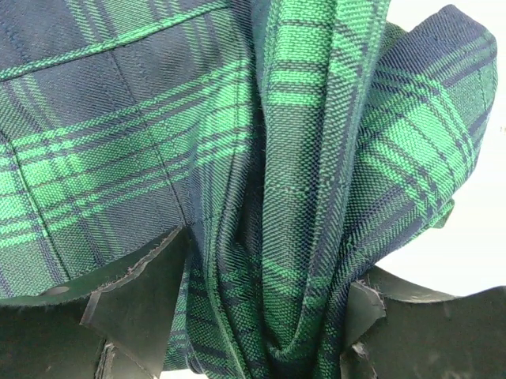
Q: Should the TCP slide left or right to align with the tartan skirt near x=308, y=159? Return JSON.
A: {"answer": "right"}
